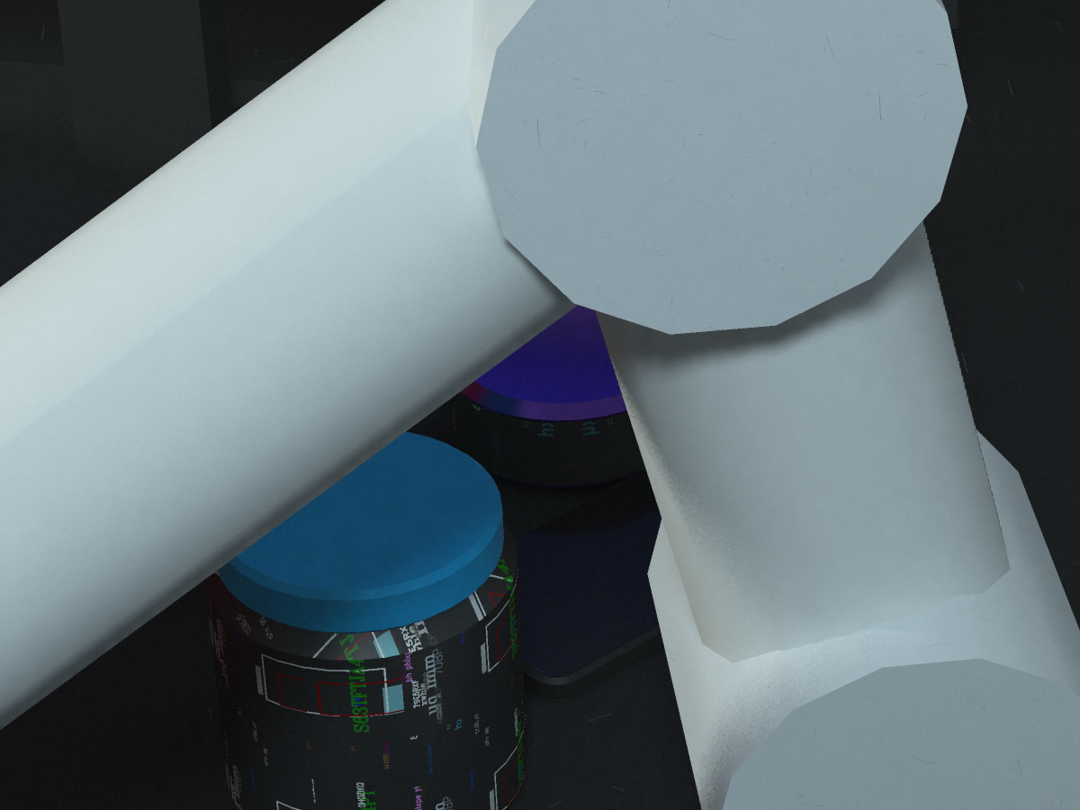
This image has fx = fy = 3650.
Of the spot at [603, 243] and the spot at [544, 740], the camera is closer to the spot at [603, 243].
In the real scene, the spot at [586, 487] and the jar at [376, 644] are separated by 8.2 in, point to point.
The distance from the camera to the spot at [578, 193] is 29.9 in.
Looking through the camera, the jar at [376, 644] is about 39.8 in away.
